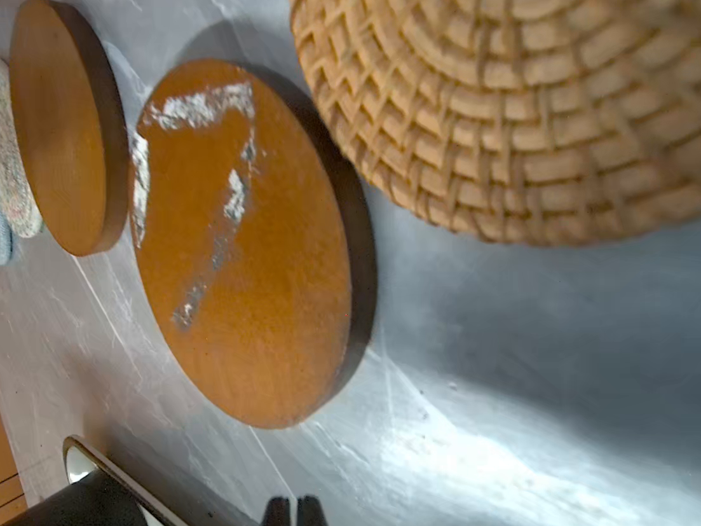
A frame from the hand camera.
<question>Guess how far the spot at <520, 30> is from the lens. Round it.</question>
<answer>Approx. 3 inches.</answer>
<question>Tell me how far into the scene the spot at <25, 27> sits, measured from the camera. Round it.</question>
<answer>Approx. 7 inches.</answer>
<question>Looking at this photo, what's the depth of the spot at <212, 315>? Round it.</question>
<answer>Approx. 6 inches.</answer>
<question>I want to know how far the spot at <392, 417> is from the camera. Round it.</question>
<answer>Approx. 5 inches.</answer>
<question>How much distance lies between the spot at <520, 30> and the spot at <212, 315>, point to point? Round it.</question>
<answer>Approx. 4 inches.</answer>
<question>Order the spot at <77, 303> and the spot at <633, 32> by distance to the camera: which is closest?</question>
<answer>The spot at <633, 32>.</answer>
